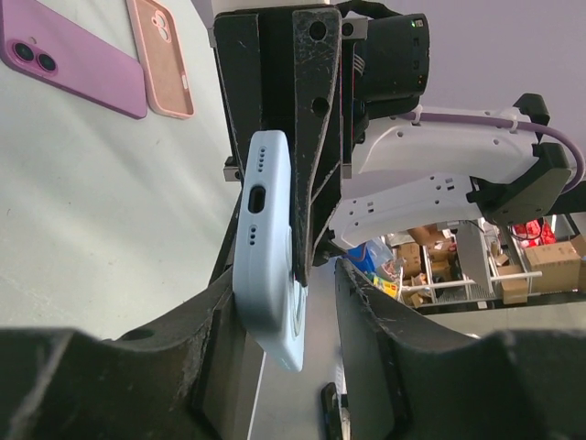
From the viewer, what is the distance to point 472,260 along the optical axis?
1.10m

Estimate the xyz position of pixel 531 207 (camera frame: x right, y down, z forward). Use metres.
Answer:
(0.265, -0.017, 0.399)

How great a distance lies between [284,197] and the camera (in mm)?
127

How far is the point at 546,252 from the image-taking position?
3.83m

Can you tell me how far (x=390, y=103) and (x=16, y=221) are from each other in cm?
30.0

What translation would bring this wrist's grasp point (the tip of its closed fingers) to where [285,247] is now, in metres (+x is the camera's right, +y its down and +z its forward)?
(-0.002, -0.009, -0.020)

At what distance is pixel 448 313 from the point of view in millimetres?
4264

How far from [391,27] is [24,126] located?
0.951 ft

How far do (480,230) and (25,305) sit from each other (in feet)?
3.44

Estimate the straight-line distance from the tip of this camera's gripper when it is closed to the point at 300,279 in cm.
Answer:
1.1

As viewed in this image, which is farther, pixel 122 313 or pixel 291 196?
pixel 122 313

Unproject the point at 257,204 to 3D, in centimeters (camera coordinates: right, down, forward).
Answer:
(-1.3, -0.6, 11.8)

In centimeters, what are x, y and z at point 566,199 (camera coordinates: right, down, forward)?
(66.1, -5.7, 86.6)

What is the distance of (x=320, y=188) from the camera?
0.18m

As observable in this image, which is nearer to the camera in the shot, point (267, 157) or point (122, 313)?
point (267, 157)

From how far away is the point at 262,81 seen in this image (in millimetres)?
169

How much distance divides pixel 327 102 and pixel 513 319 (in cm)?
475.2

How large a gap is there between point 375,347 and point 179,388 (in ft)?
0.12

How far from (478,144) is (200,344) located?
1.108 feet

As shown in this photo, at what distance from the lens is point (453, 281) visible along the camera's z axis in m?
4.16

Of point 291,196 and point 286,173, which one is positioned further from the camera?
point 291,196

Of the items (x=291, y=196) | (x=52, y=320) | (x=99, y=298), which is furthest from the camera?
(x=99, y=298)

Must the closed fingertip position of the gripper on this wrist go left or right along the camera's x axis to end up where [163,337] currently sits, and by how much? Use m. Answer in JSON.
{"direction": "left", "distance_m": 0.025}

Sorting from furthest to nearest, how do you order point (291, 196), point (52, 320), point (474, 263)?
point (474, 263)
point (52, 320)
point (291, 196)

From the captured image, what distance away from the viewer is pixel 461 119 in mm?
334

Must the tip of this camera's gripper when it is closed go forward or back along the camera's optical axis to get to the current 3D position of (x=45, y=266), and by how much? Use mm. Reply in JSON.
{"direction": "forward", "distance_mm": 129}

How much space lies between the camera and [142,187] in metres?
0.39
